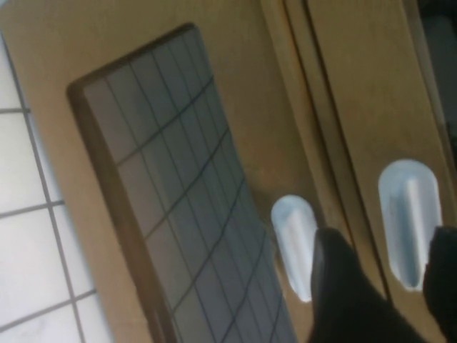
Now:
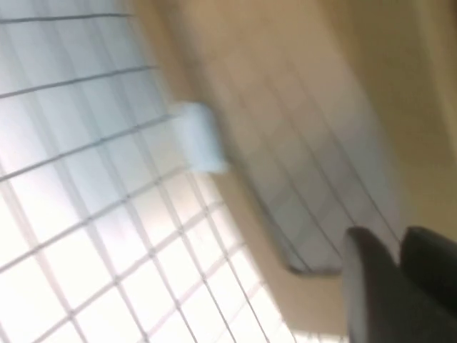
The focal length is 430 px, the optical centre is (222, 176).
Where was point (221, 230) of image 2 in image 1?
out of view
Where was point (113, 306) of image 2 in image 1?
out of view
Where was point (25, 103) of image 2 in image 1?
out of view
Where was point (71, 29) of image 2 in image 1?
out of view
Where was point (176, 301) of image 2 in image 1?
out of view
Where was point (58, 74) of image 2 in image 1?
out of view
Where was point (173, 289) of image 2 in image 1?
out of view
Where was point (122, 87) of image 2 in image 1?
out of view
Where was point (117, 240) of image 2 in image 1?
out of view
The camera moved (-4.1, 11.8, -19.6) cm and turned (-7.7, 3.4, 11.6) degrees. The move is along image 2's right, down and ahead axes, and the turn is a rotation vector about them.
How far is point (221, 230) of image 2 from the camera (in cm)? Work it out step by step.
Same point in image 1: out of view, so can't triangulate
Estimated depth ≈ 41.7 cm
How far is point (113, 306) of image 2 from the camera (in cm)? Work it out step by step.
Same point in image 1: out of view, so can't triangulate
Estimated depth ≈ 30.7 cm
